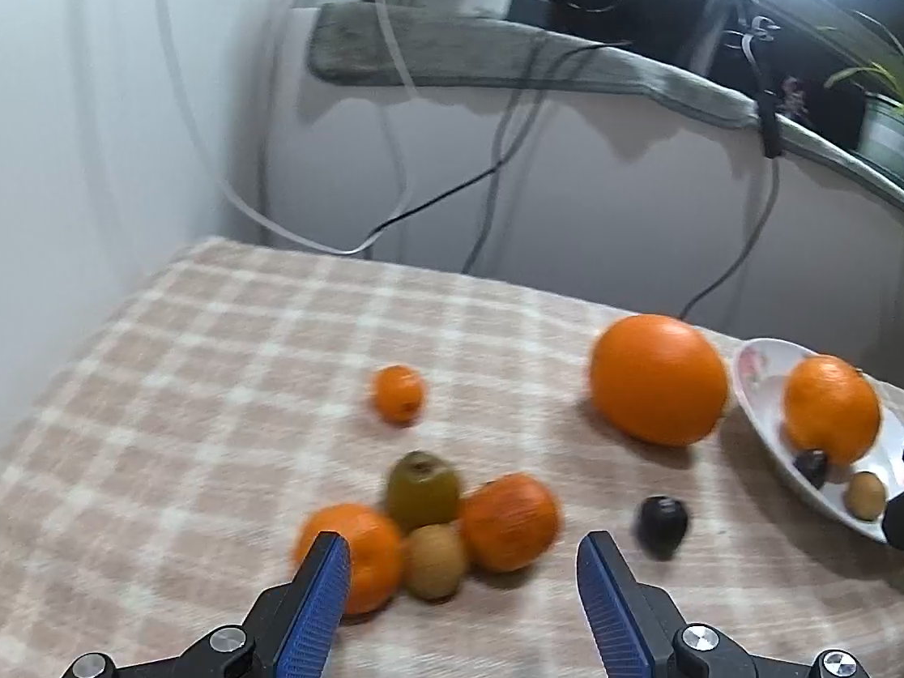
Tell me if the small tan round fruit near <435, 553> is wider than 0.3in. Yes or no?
Yes
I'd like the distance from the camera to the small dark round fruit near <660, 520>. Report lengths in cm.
Approx. 20cm
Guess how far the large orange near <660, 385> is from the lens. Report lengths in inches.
Approx. 9in
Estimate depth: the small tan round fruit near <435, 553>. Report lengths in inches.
Approx. 6in
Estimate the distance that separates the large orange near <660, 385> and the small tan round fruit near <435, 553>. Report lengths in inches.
Approx. 5in
